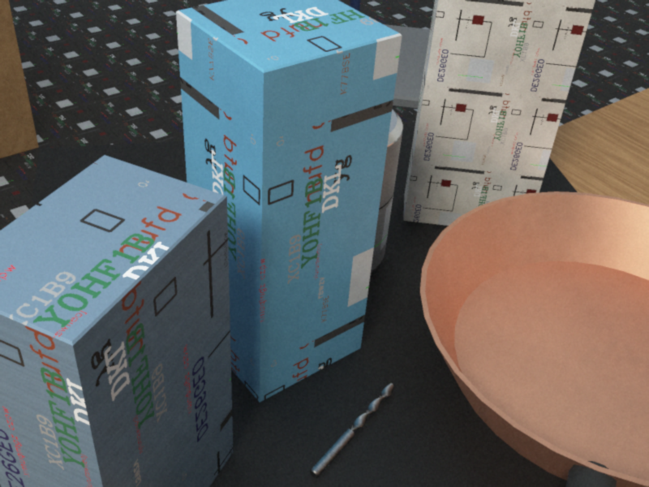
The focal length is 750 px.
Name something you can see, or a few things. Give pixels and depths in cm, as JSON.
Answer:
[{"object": "box", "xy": [290, 170], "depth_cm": 33.4}]

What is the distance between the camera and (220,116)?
338mm

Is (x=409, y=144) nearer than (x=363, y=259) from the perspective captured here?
No

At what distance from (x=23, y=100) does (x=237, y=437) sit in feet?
6.696

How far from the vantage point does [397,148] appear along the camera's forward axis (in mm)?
455

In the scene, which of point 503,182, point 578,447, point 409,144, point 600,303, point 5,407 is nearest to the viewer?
point 5,407

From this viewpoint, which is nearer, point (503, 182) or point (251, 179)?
point (251, 179)

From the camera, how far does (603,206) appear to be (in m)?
0.524

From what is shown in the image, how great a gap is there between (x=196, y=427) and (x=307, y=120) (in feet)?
0.476

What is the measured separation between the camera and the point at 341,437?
0.400 m

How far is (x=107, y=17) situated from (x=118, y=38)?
0.715 feet

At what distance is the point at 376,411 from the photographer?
421 mm

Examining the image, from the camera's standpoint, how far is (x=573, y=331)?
0.476 meters

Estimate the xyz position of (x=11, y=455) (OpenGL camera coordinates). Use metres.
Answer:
(-0.122, -0.083, -0.292)

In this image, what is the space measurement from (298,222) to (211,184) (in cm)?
5.0

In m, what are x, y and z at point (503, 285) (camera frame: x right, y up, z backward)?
(0.121, -0.028, -0.507)

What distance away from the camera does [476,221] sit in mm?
501

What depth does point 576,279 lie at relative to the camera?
516mm
